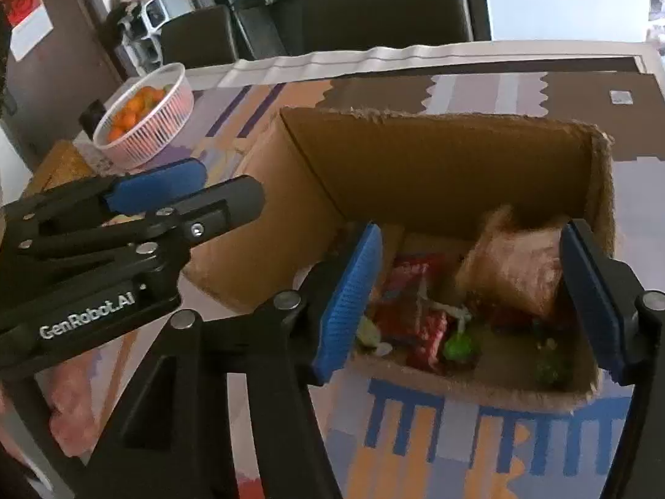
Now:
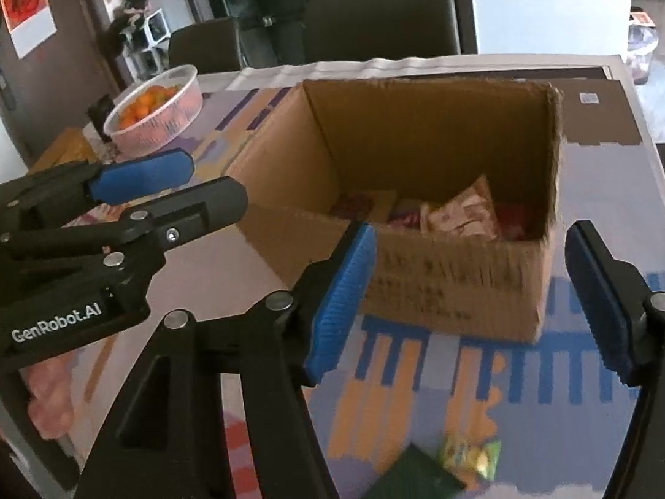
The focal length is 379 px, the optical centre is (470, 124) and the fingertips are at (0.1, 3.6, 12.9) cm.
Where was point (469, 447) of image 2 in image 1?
out of view
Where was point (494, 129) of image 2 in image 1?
[521, 171]
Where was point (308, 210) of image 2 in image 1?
[300, 251]
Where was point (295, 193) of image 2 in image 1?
[286, 230]
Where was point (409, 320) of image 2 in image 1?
[422, 387]
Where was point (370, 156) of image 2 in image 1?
[369, 189]
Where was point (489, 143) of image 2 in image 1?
[516, 182]
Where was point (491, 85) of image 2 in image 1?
[517, 123]
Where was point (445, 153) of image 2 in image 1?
[459, 192]
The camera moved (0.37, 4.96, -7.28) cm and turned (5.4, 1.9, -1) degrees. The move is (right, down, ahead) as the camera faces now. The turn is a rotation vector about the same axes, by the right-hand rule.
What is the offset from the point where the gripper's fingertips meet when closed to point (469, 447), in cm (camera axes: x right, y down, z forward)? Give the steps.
In image 1: out of view, so can't triangulate
Depth ~ 18.5 cm
Right of the camera ~ 0.0 cm
Down from the camera ~ 21.7 cm
Offset = (right, down, depth) - fingertips = (0.0, 21.7, 18.5) - (0.1, 3.6, 12.9) = (-0.1, 18.1, 5.6) cm
Between the fingers? no
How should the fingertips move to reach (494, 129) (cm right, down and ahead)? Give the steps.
In image 1: (521, 171)
Lens distortion: small
Corrected for the turn = (521, 171) rotated by (-5.4, -1.9, 1) degrees = (508, 208)
Parallax in y = 208 - 129 = 79 px
Pixels from centre = 208 - 124 = 84 px
Depth = (focal length * move down - pixels from centre * move ahead) / parallax = (379 * 4.96 - 84 * (-7.28)) / 79 = (1879.84 - (-611.52)) / 79 = 2491.36 / 79 = 31.5 cm
Right of the camera = (x - centre x) * depth / focal length = (494 - 470) * 31.5 / 379 = 2.0 cm
Down from the camera = (y - centre y) * depth / focal length = (129 - 124) * 31.5 / 379 = 0.4 cm
Offset = (right, down, depth) - fingertips = (2.0, 0.4, 31.5) - (0.1, 3.6, 12.9) = (1.9, -3.2, 18.6) cm
Between the fingers? no
